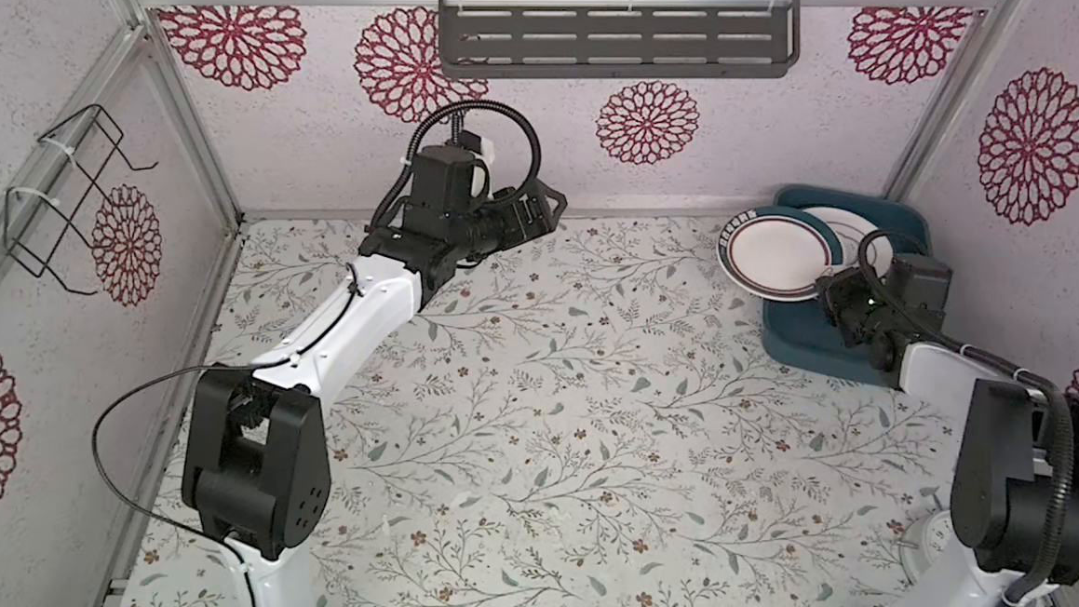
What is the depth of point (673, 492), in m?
0.918
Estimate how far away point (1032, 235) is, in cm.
95.0
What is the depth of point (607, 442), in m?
0.960
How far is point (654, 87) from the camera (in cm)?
111.0
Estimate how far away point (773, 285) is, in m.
0.989
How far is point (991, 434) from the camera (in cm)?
50.9
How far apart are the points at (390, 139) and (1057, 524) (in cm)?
100.1
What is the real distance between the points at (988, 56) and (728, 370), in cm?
59.7
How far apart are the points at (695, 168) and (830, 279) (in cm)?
40.7
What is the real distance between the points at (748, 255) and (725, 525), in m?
0.386
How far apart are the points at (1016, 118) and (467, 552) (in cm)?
95.6
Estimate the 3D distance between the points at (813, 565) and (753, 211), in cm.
50.7
